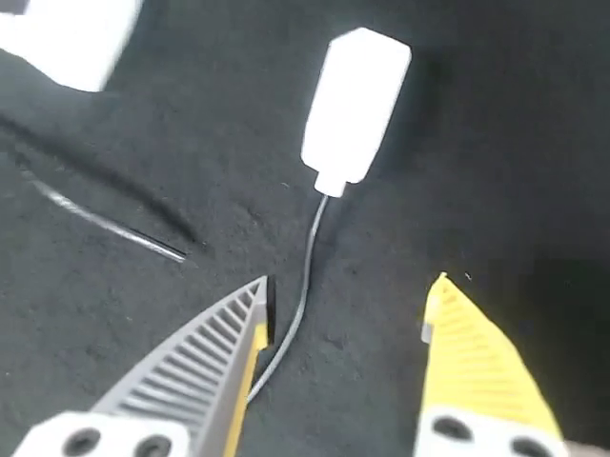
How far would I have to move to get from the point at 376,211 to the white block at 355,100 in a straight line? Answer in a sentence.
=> A straight line from the point at 376,211 to the white block at 355,100 would be 5.0 centimetres long.
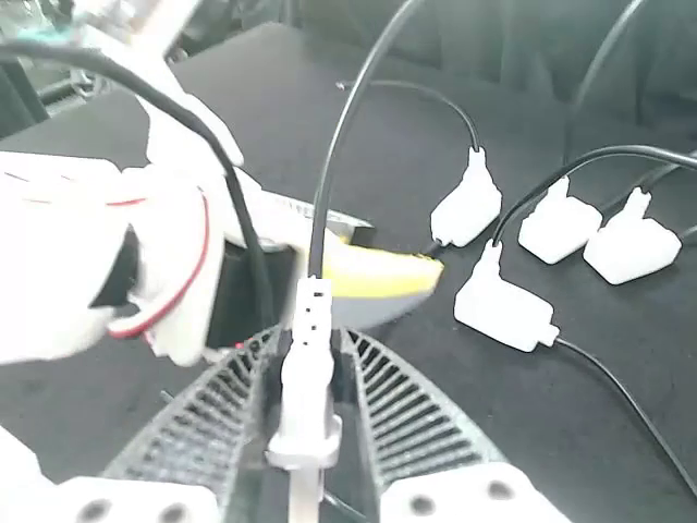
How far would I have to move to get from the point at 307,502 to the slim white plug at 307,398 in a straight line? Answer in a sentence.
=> A straight line from the point at 307,502 to the slim white plug at 307,398 would be 2.4 centimetres long.
